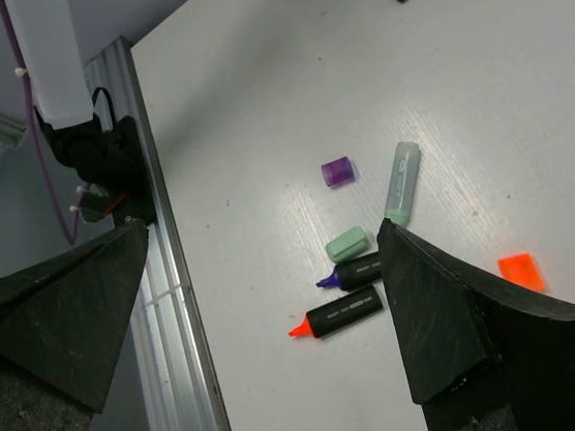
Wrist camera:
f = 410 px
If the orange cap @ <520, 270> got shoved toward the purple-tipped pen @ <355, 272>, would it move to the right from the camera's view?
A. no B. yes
A. no
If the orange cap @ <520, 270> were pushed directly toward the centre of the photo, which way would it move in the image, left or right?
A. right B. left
B. left
